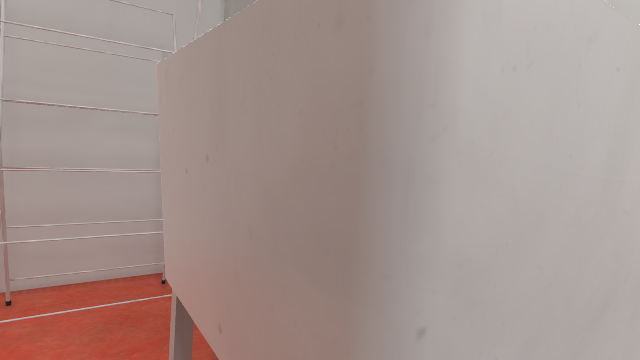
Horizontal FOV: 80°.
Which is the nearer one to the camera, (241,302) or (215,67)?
(241,302)

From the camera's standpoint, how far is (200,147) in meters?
0.41

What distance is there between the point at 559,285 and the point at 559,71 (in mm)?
153

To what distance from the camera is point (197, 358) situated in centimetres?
129.2

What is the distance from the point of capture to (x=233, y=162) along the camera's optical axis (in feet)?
1.10

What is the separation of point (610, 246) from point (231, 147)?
1.089 feet

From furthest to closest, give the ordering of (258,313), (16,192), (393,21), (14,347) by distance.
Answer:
(16,192)
(14,347)
(258,313)
(393,21)

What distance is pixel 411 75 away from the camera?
173mm

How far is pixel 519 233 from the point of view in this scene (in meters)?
0.23

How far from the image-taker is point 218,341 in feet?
1.30

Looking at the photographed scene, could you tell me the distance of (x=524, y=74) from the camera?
202mm

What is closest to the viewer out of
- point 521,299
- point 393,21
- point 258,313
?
point 393,21

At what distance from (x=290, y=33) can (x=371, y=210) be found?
0.13m

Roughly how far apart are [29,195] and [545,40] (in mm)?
2045

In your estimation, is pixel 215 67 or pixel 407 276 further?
pixel 215 67

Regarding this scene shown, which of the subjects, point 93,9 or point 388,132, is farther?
point 93,9

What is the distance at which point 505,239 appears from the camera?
222 millimetres

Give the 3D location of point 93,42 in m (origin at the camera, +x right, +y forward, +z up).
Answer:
(-1.039, 1.745, 0.630)

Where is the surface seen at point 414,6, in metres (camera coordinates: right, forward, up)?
(0.042, 0.168, 0.076)

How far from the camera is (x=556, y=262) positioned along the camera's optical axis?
26.5 cm

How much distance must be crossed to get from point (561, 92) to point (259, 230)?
0.731ft

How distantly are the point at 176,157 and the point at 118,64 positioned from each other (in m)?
1.60

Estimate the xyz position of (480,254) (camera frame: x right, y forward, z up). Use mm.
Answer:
(89, 210, -41)
